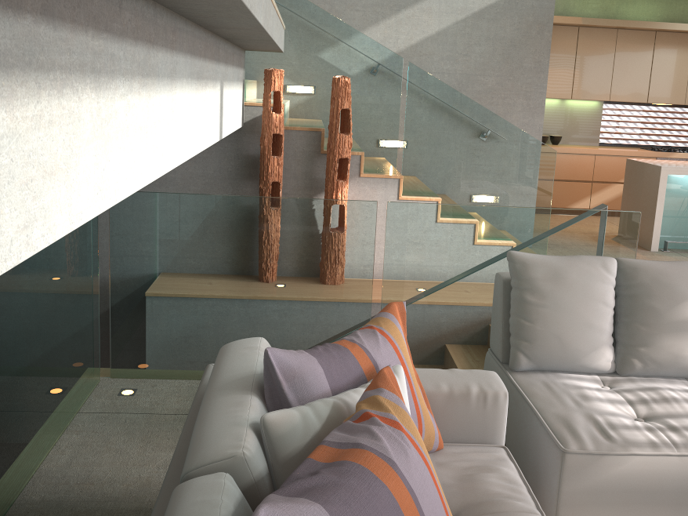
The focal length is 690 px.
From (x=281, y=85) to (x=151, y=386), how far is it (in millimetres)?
2541

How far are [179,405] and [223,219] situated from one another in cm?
91

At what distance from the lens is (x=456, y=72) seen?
671cm

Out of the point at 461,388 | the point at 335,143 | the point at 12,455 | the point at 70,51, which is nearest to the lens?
the point at 70,51

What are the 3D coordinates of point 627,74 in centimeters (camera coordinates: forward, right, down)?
(903, 378, -244)

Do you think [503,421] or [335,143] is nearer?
[503,421]

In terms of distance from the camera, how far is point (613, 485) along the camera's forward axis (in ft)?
7.70

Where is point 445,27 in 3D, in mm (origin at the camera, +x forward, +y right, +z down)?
(6595, 989, -2240)

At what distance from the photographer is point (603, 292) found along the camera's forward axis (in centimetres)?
294

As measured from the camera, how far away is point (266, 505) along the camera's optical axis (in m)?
1.16

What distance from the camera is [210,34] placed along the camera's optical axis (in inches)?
133

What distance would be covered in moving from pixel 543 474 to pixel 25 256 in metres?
1.91

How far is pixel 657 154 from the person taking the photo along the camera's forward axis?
29.8 feet

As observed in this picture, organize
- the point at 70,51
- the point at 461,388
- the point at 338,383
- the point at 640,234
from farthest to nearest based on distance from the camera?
the point at 640,234, the point at 461,388, the point at 338,383, the point at 70,51

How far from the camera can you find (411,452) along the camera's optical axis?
4.91 ft

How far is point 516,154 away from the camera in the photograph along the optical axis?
18.4 ft

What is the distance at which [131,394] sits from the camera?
11.4 feet

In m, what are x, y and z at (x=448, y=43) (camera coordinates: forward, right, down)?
(6.63, 1.02, -2.10)

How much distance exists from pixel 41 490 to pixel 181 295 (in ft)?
3.78

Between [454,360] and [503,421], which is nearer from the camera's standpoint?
[503,421]

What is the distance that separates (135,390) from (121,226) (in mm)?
820

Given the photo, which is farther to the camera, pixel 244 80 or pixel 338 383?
pixel 244 80

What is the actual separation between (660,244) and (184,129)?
6.16 meters
